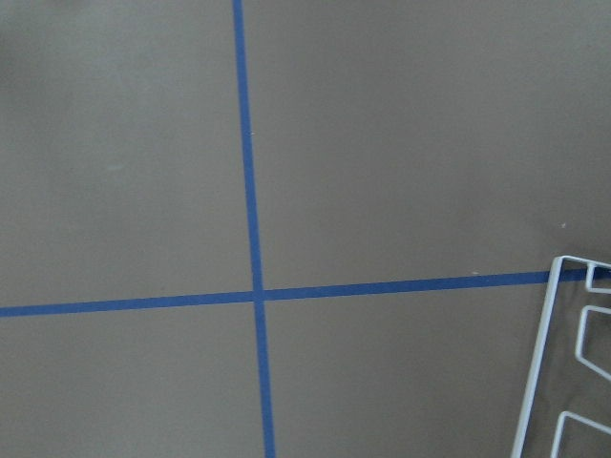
[request] From where this photo was taken, how far away is point <68, 280>? Roughly is fine.
[reply] About 459 mm from the camera.
[request] Depth reading at point <581, 61>? Roughly is fine.
[reply] Point <581, 61> sits about 394 mm away.
[request] how far away is point <289, 103> from point <581, 61>
Roughly is fine.
[reply] approx 267 mm
